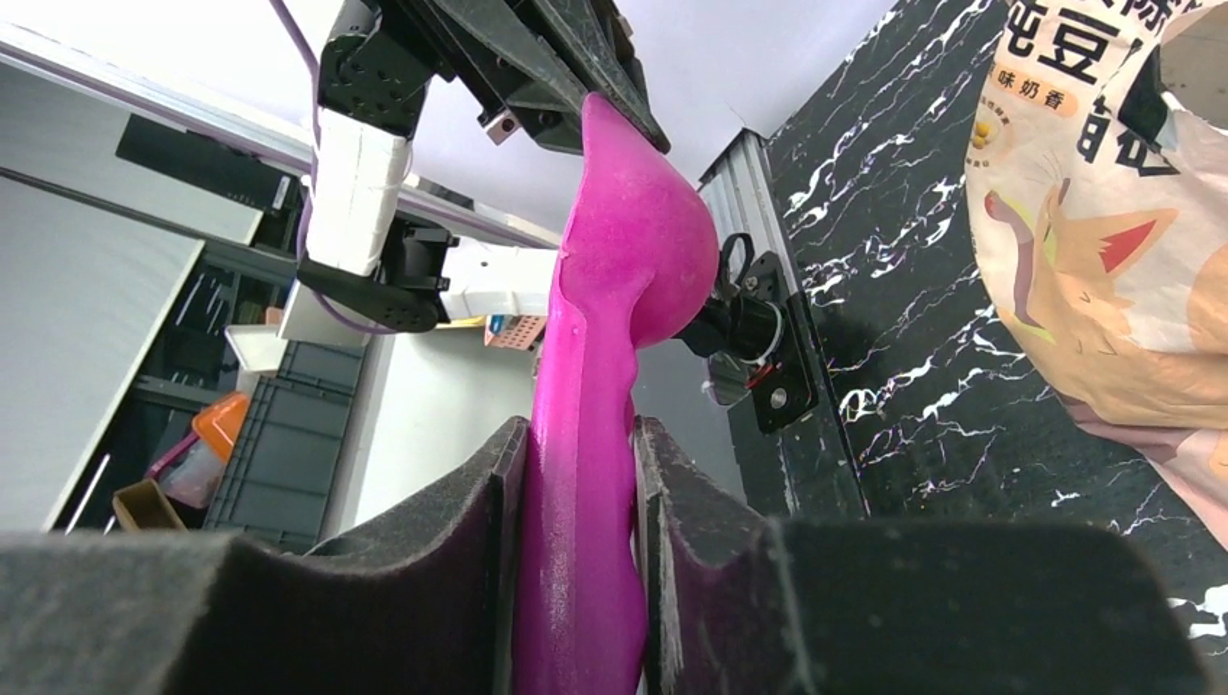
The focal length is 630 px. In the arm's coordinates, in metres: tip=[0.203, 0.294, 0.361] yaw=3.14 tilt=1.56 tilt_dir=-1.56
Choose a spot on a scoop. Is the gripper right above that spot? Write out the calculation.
Scoop: pixel (637, 252)
Where the gripper would land: (1216, 630)
Offset right in the picture ≈ 0.022 m (as if seen from straight overhead; perspective puts the point's pixel left of the landing spot)
Offset up in the picture ≈ 0.042 m
Picture right, in the arm's axes = (cos(yaw), sin(yaw)) = (cos(3.14), sin(3.14)) = (-1.000, 0.002)
Picture up, in the arm's axes = (-sin(yaw), cos(yaw)) = (-0.002, -1.000)
Move = offset right * picture right + offset up * picture up = 0.022 * (-1.000, 0.002) + 0.042 * (-0.002, -1.000) = (-0.022, -0.042) m
Goal = tip + move = (0.203, 0.294) + (-0.022, -0.042) = (0.181, 0.252) m
Length of the move = sqrt((-0.022)^2 + (-0.042)^2) = 0.047 m
Lined up (within 0.02 m)? 0.047 >= 0.02, so no
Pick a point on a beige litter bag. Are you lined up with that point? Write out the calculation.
Beige litter bag: pixel (1098, 194)
Where the gripper would land: (1216, 630)
Offset right in the picture ≈ 0.086 m (as if seen from straight overhead; perspective puts the point's pixel left of the landing spot)
Offset up in the picture ≈ 0.122 m
Picture right, in the arm's axes = (cos(yaw), sin(yaw)) = (cos(3.14), sin(3.14)) = (-1.000, 0.002)
Picture up, in the arm's axes = (-sin(yaw), cos(yaw)) = (-0.002, -1.000)
Move = offset right * picture right + offset up * picture up = 0.086 * (-1.000, 0.002) + 0.122 * (-0.002, -1.000) = (-0.086, -0.122) m
Goal = tip + move = (0.203, 0.294) + (-0.086, -0.122) = (0.117, 0.172) m
Length of the move = sqrt((-0.086)^2 + (-0.122)^2) = 0.149 m
Lined up (within 0.02 m)? 0.149 >= 0.02, so no
